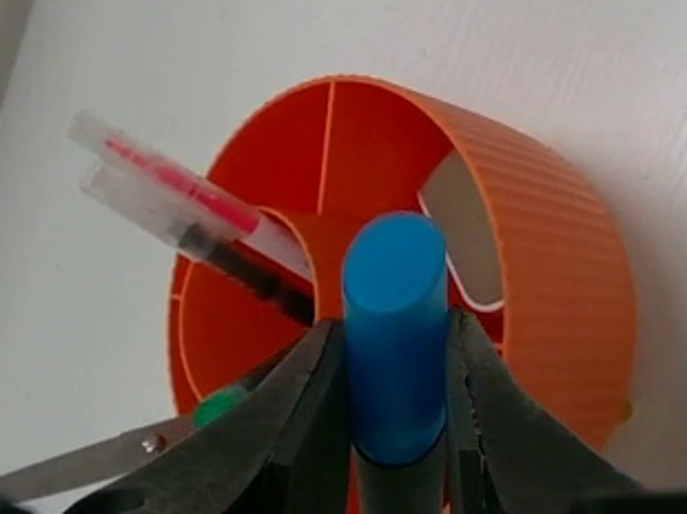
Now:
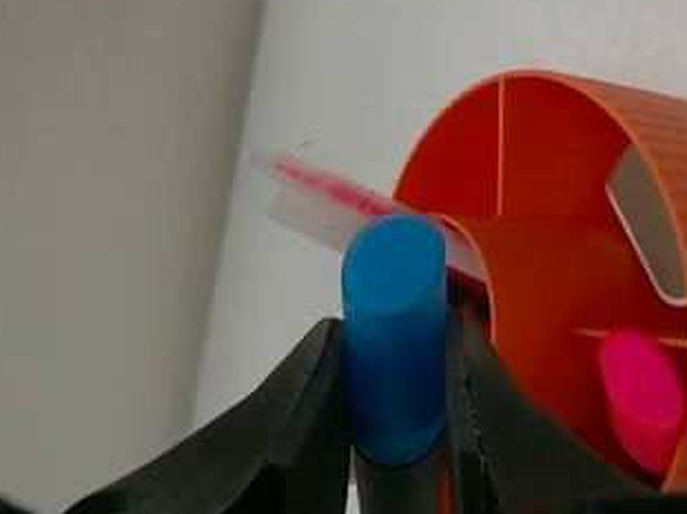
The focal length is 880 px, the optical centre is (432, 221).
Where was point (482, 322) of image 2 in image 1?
[291, 315]
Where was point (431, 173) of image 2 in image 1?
[249, 165]
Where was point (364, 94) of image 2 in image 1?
[155, 72]
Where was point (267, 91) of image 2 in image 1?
[38, 55]
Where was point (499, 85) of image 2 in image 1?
[330, 86]
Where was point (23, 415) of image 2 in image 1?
out of view
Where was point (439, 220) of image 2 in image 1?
[265, 212]
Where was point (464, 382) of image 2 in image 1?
on the gripper
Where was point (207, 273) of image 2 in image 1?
out of view
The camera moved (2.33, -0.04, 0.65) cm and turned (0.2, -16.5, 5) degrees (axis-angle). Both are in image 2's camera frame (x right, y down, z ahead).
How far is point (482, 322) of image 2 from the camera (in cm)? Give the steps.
In image 1: (291, 315)
Lens distortion: small
Corrected for the turn = (291, 315) rotated by (-0.2, 16.5, -5) degrees = (555, 319)
Shift in x = 555 − 482 = 73 px
Pixels from centre = 555 − 432 = 123 px
Depth = (focal length × move right − pixels from centre × move ahead) ÷ shift = (880 × 2.33 − 123 × 0.65) ÷ 73 = (2050.4 − 79.95) ÷ 73 = 1970.45 ÷ 73 = 27.0 cm
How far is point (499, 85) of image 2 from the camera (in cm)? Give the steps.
In image 1: (330, 86)
Lens distortion: small
Corrected for the turn = (330, 86) rotated by (-0.2, 16.5, -5) degrees = (574, 87)
Shift in x = 574 − 499 = 75 px
Pixels from centre = 574 − 432 = 142 px
Depth = (focal length × move right − pixels from centre × move ahead) ÷ shift = (880 × 2.33 − 142 × 0.65) ÷ 75 = (2050.4 − 92.3) ÷ 75 = 1958.1 ÷ 75 = 26.1 cm
